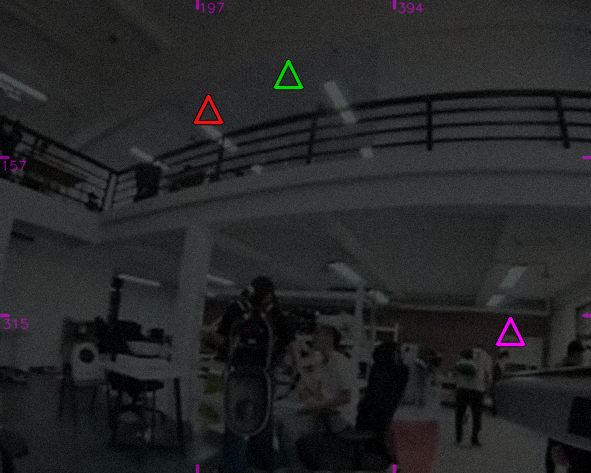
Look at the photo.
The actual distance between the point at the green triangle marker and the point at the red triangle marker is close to 1.9 m.
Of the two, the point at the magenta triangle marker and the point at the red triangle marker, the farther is the point at the red triangle marker.
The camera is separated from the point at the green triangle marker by 5.7 m.
